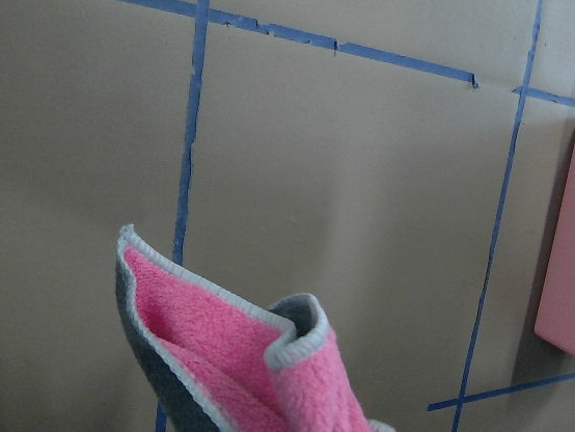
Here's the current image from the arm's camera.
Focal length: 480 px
The photo places the spot at pixel [159, 242] at a depth of 15.6 inches.
The photo places the spot at pixel [373, 219] at a depth of 19.6 inches.
The photo places the spot at pixel [551, 307] at a depth of 25.4 inches.
The photo places the spot at pixel [154, 211] at a depth of 15.3 inches.
